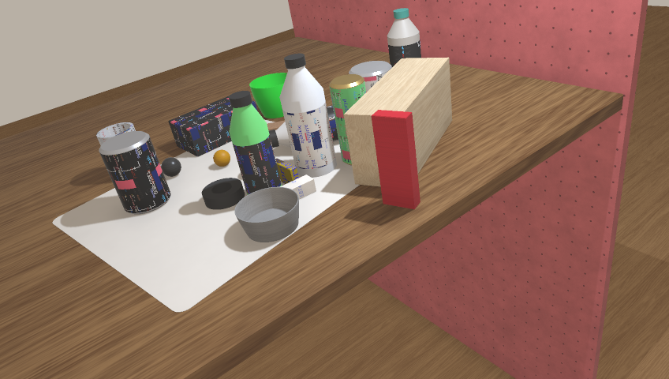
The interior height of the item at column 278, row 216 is 3 cm.
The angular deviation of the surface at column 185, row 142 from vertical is 0 degrees.
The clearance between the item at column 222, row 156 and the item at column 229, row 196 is 7 cm.
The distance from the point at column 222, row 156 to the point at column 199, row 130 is 9 cm.
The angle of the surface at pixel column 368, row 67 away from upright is 90 degrees.
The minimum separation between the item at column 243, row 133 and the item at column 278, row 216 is 2 cm.
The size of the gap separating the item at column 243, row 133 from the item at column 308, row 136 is 4 cm.
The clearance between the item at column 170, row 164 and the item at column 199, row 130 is 5 cm.
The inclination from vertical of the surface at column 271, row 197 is 11 degrees.
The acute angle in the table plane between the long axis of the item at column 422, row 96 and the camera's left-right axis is 64 degrees.
